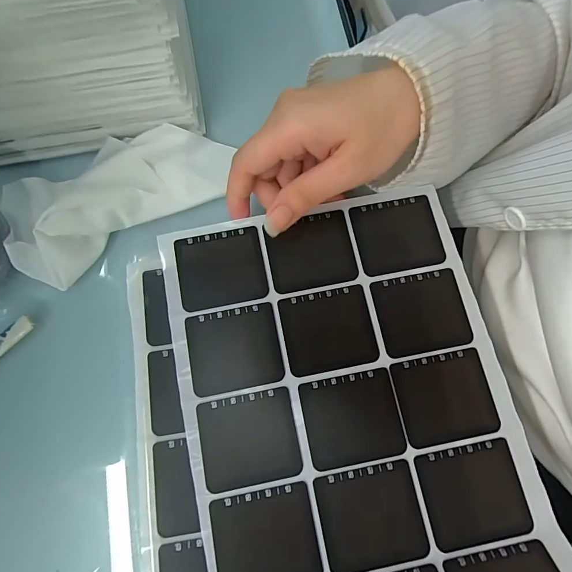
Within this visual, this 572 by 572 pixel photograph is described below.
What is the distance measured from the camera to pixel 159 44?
0.213 meters

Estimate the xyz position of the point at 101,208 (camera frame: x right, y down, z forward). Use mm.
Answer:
(-125, -53, 250)

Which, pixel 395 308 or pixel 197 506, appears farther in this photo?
pixel 395 308

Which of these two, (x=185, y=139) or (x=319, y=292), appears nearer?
(x=319, y=292)

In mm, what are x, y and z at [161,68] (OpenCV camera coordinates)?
(-76, -133, 225)

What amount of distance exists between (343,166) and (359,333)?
10.0 cm

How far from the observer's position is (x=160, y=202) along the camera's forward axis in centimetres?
26.2

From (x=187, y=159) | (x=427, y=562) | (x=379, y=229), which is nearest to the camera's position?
(x=427, y=562)

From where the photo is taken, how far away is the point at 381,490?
20.4 centimetres

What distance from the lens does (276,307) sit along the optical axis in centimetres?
23.3

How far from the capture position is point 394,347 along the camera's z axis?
226 mm

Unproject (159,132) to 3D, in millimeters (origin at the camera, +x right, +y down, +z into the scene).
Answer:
(-91, -111, 265)

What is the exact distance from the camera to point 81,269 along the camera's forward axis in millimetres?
251

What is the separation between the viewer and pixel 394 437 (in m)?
0.213

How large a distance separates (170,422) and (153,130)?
20.0cm

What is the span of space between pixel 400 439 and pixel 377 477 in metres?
0.025

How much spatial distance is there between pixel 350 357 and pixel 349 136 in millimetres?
128

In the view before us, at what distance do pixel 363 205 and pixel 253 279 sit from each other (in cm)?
9.0

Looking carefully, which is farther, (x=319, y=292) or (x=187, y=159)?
(x=187, y=159)

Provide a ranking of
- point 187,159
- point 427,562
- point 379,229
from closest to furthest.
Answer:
point 427,562 < point 379,229 < point 187,159

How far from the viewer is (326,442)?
0.696 ft

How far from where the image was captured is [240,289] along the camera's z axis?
0.236m

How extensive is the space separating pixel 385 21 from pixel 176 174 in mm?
573
